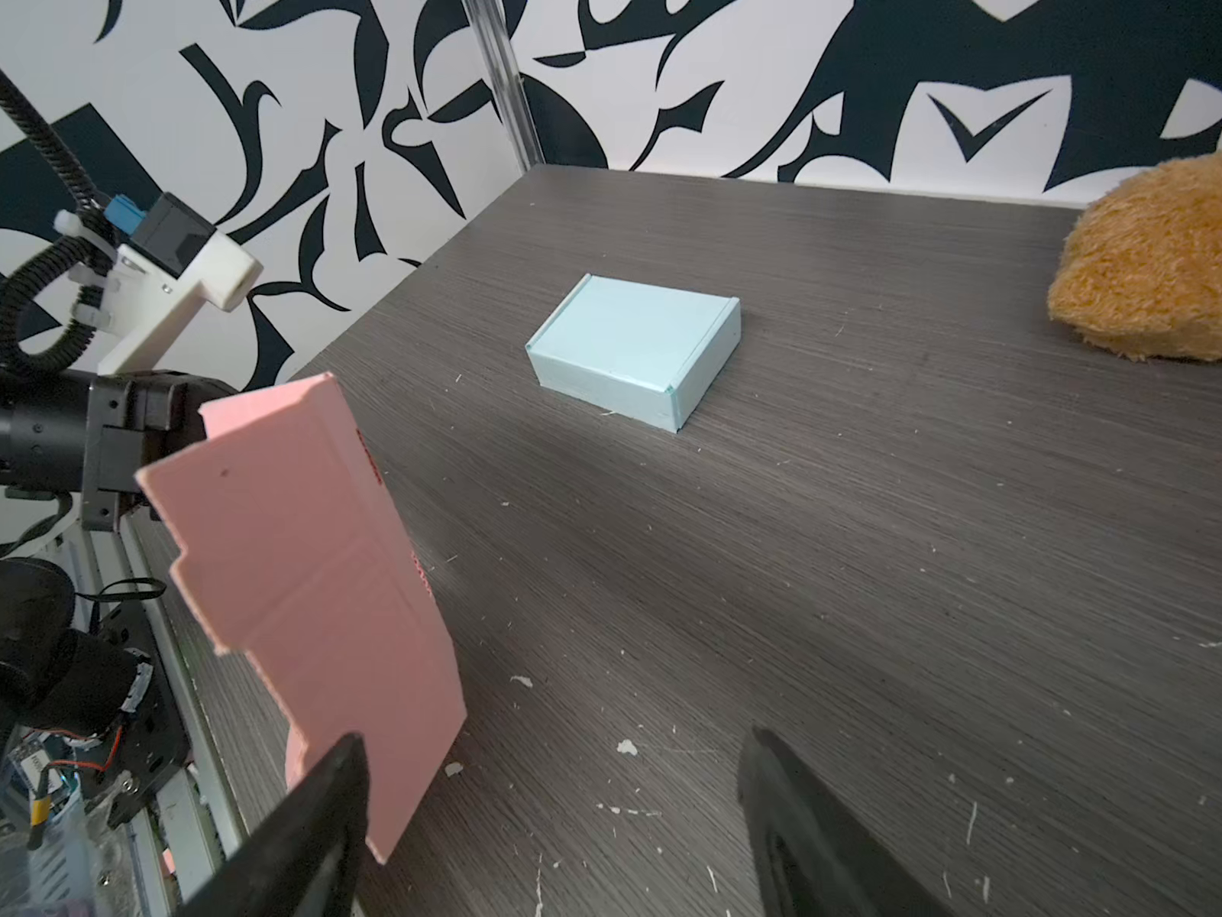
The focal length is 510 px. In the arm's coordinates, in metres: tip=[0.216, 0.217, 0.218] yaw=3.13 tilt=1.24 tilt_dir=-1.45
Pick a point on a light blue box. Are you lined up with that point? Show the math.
Light blue box: at (634, 345)
Spot straight below the gripper: (703, 882)
Offset right in the picture ≈ 0.013 m (as if seen from straight overhead; perspective puts the point's pixel left of the landing spot)
Offset up in the picture ≈ 0.318 m
Picture right, in the arm's axes = (cos(yaw), sin(yaw)) = (cos(3.13), sin(3.13)) = (-1.000, 0.012)
Picture up, in the arm's axes = (-sin(yaw), cos(yaw)) = (-0.012, -1.000)
Move = offset right × picture right + offset up × picture up = 0.013 × (-1.000, 0.012) + 0.318 × (-0.012, -1.000) = (-0.017, -0.318) m
Goal = tip + move = (0.216, 0.217) + (-0.017, -0.318) = (0.199, -0.101) m
Length of the move = √((-0.017)² + (-0.318)²) = 0.318 m
Lined up (within 0.02 m)? 0.318 ≥ 0.02, so no
